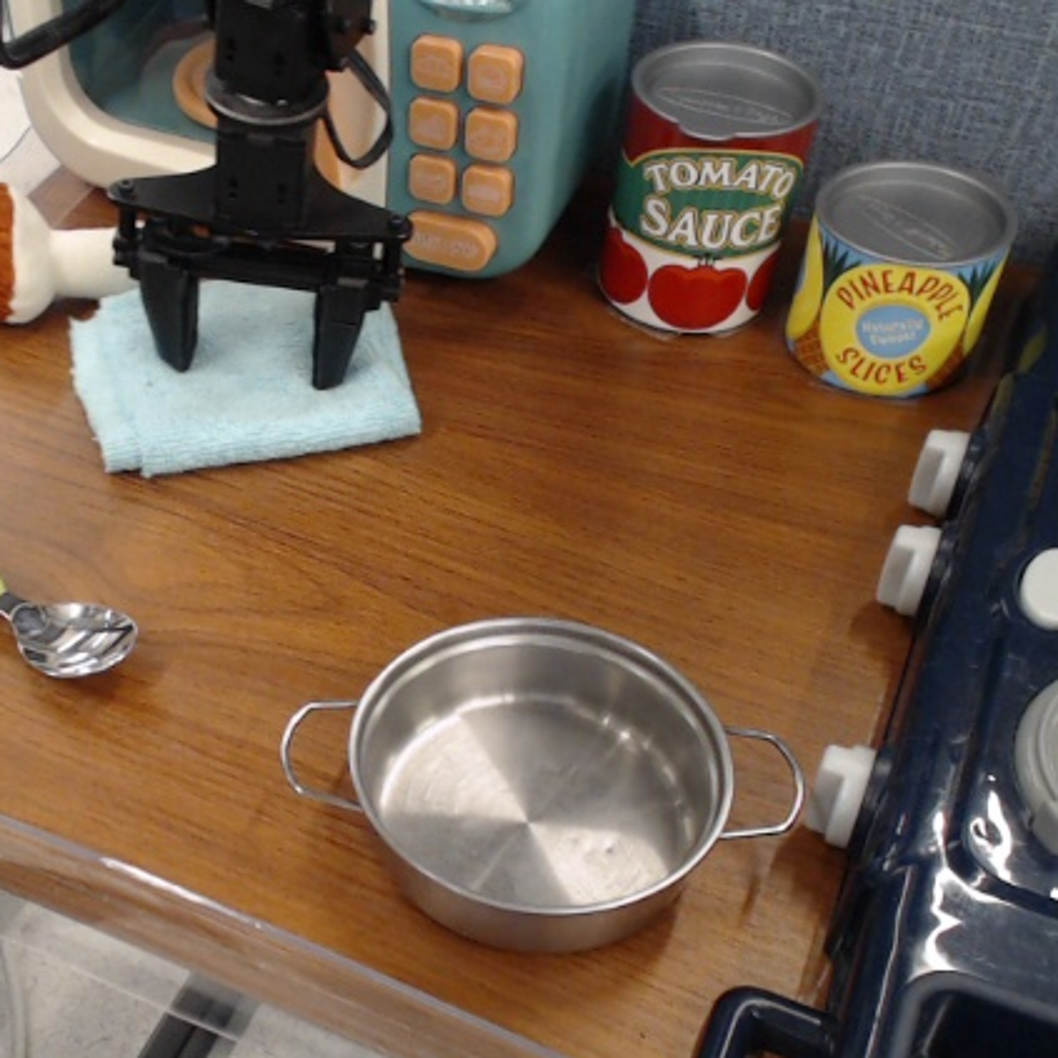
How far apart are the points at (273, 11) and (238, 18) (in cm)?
1.2
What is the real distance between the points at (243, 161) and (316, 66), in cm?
3.9
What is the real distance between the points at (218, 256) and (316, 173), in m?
0.046
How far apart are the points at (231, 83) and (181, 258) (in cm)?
7.3
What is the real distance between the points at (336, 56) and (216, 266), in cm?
9.1
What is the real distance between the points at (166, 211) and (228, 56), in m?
0.062
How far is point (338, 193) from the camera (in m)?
0.528
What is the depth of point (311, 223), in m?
0.515
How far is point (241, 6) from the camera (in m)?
0.459
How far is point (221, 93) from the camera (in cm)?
48.0
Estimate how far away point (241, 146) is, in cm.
49.1
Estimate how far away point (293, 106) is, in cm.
47.7
